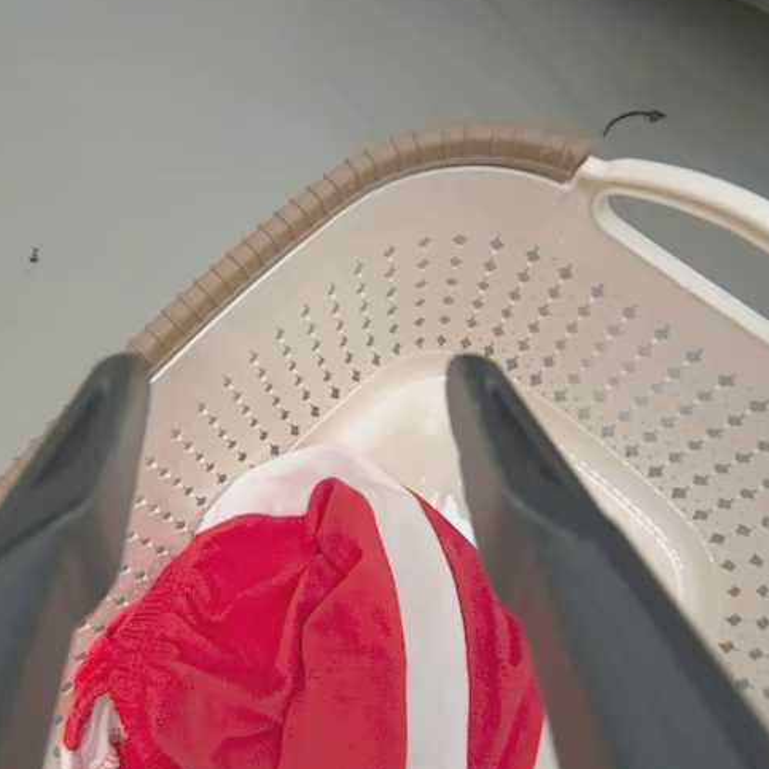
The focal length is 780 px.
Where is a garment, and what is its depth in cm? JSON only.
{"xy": [304, 714], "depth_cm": 25.7}
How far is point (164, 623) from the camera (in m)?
0.288
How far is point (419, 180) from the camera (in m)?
0.246
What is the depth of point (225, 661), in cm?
27.5
